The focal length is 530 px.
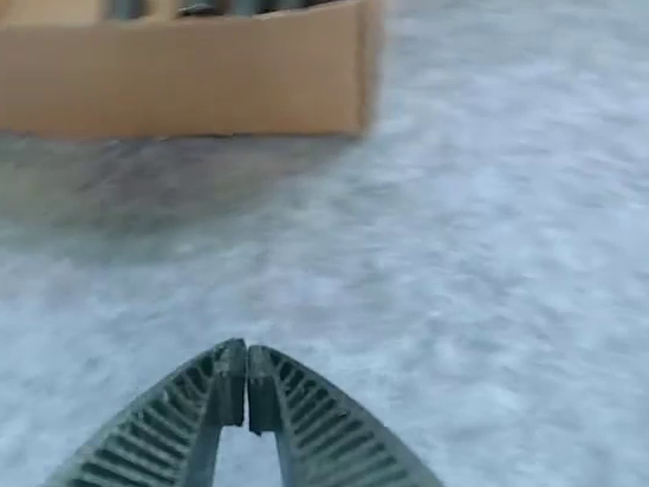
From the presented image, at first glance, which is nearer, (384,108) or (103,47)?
(103,47)

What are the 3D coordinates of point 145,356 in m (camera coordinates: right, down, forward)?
(-0.059, 0.038, 0.176)

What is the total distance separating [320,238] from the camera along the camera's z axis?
7.26 inches

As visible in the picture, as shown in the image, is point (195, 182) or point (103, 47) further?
point (195, 182)

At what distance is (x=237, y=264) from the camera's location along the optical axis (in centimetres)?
18.5

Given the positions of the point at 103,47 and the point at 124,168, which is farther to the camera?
the point at 124,168

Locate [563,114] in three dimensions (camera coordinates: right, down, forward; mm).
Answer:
(84, -45, 190)

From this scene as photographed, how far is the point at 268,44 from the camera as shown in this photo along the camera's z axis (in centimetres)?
15.8

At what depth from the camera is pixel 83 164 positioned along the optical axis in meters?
0.21

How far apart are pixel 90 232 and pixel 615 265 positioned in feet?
0.59

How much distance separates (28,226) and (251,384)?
14.1 cm

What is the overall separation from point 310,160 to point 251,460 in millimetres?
105

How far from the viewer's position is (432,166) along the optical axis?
0.621 ft

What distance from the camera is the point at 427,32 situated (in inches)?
8.47

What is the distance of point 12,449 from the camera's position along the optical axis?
0.17 metres

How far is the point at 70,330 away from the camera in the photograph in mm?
184

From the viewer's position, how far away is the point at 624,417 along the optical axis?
14.7cm

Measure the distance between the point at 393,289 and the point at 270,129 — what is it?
7.6 cm

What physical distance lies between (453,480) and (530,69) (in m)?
0.15

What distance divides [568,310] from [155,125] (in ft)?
0.52

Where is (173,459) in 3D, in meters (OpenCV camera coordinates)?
(-0.025, 0.036, 0.088)
